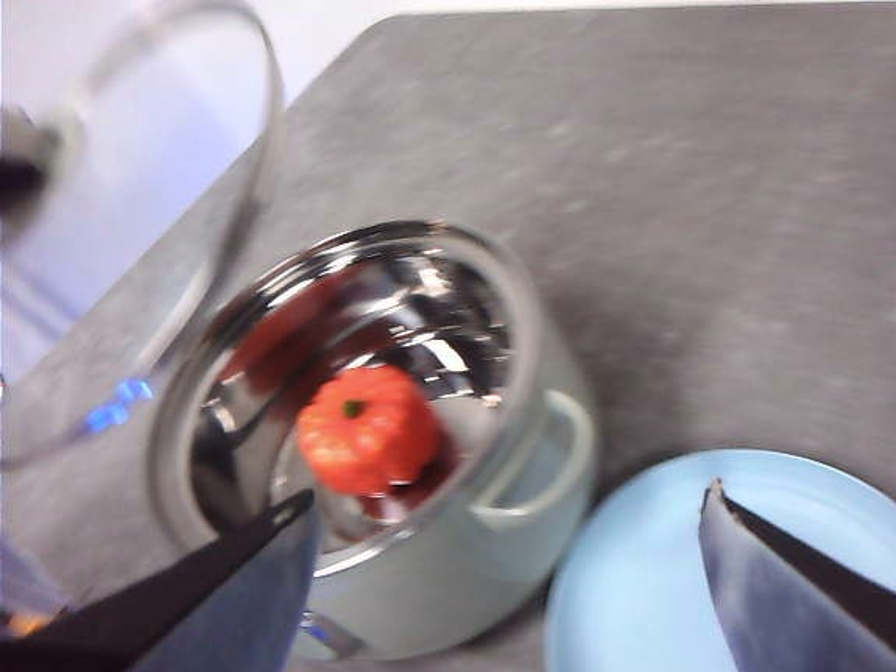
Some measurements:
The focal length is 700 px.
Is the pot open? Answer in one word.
Yes

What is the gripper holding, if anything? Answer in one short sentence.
The gripper isn't holding anything.

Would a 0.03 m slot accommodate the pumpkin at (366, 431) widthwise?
No

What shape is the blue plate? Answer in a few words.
Round and flat

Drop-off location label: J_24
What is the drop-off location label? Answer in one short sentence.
The drop-off location label is J_24.

